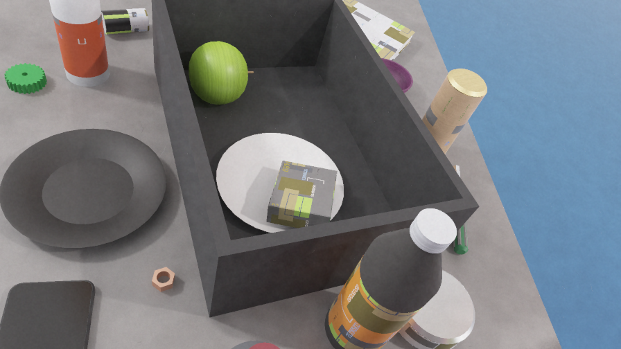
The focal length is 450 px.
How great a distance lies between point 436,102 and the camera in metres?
0.585

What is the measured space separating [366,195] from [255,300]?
0.689 feet

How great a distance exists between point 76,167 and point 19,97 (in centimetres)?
13.9

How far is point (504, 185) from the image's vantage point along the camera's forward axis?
5.365 feet

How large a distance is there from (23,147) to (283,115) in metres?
0.318

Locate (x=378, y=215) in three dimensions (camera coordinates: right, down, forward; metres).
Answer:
(0.062, 0.037, 0.408)

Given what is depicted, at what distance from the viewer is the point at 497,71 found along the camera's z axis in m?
2.141

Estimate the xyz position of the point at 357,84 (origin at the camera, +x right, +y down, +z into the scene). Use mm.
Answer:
(64, -123, 612)

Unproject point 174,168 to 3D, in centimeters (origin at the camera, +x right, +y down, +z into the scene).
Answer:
(-16.3, -0.7, 53.8)

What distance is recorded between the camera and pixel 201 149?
1.342ft

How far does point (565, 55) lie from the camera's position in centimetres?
240.9

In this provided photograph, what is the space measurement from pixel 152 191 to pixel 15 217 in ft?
0.423

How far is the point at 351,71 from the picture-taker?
0.621 metres

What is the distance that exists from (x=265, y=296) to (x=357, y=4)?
0.620m

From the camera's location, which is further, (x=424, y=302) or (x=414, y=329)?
(x=414, y=329)

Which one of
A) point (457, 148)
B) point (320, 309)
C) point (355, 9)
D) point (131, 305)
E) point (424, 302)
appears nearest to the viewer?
point (424, 302)

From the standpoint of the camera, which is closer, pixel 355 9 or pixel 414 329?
pixel 414 329

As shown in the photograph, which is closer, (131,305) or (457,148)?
(131,305)

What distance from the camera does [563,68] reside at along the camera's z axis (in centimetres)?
231.1

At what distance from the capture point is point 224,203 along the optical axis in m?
0.519

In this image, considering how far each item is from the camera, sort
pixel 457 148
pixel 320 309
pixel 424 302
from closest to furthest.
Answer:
pixel 424 302 → pixel 320 309 → pixel 457 148

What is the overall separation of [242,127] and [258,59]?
5.33 inches

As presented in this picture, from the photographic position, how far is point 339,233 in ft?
1.267
